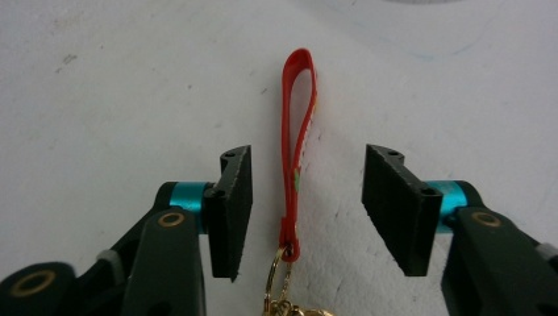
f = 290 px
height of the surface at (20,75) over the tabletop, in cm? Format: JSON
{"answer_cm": 0.0}

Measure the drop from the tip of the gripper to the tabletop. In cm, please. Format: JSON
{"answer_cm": 3.3}

